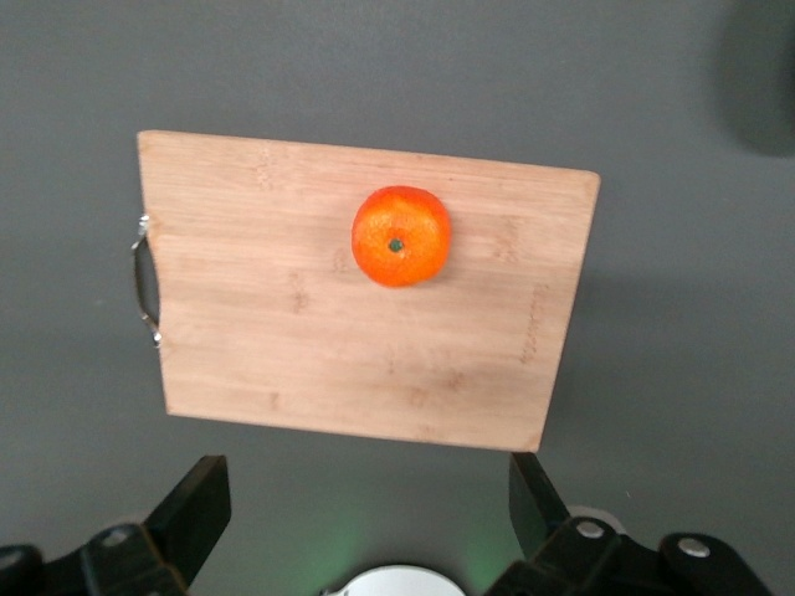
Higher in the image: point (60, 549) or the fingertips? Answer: the fingertips
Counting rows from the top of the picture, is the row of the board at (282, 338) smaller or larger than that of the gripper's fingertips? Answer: smaller
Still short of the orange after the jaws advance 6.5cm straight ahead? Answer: yes
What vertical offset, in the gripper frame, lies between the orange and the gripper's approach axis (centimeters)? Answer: up by 9.9
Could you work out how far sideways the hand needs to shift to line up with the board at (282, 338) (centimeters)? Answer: left by 8.8
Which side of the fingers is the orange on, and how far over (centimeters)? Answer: right by 1.0
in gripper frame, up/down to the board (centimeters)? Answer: up by 1.3
